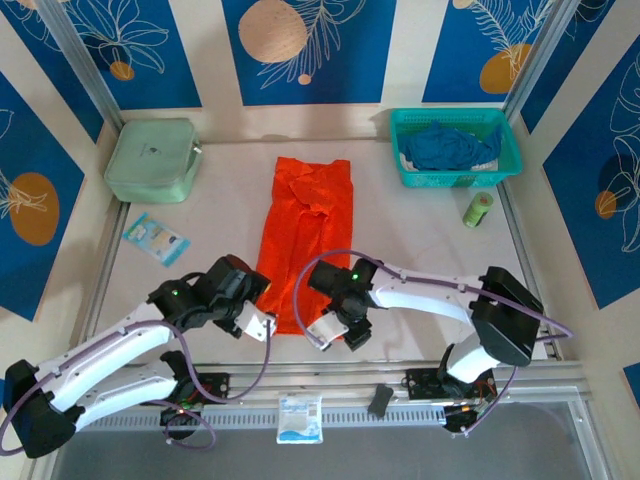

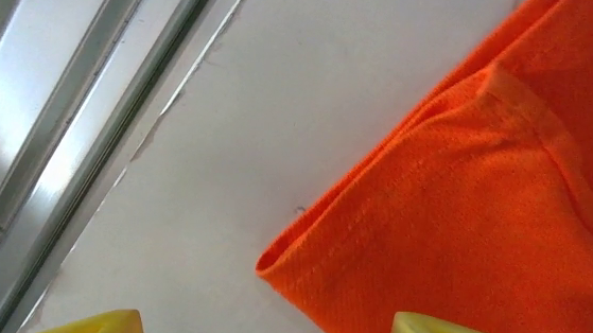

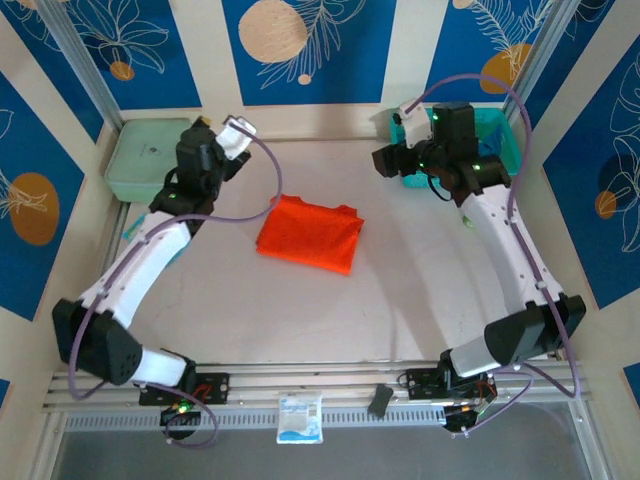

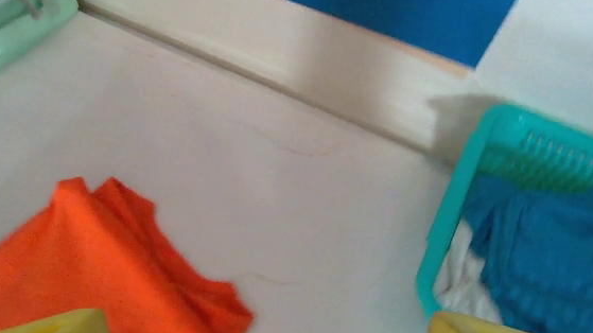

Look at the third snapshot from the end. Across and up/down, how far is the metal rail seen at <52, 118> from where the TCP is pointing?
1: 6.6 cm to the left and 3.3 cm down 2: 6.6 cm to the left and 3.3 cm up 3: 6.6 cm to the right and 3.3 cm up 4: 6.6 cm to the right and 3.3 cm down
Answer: 2: 6.6 cm to the left and 3.3 cm up
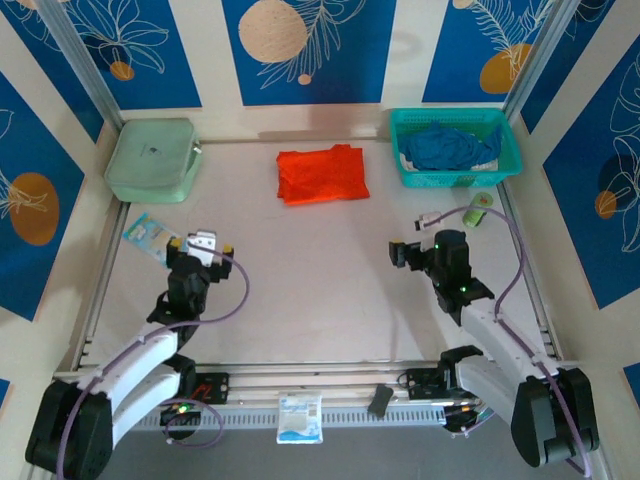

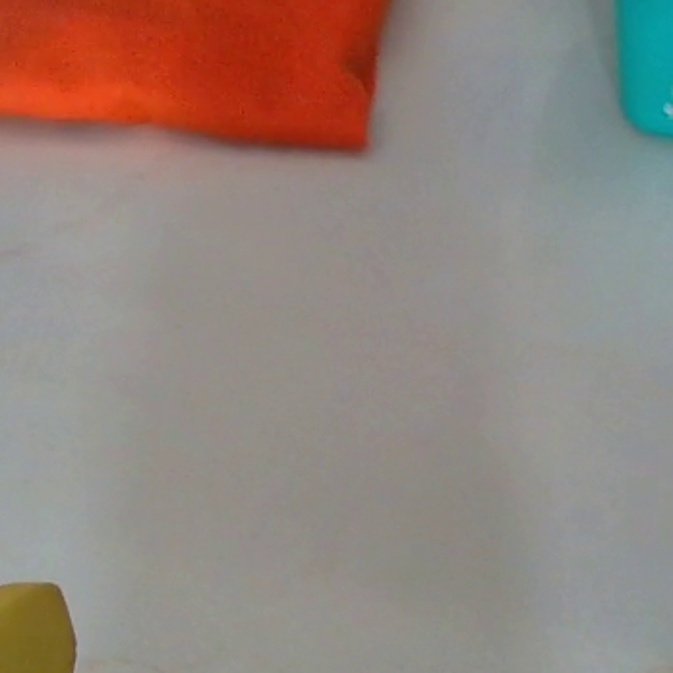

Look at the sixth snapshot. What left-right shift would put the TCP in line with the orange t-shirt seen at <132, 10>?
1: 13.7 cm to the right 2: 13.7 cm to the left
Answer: 2: 13.7 cm to the left
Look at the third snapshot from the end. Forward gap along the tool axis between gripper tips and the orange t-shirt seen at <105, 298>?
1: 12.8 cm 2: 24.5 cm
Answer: 2: 24.5 cm
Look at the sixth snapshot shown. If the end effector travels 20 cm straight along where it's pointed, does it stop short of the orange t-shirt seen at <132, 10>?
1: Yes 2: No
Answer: 1: Yes
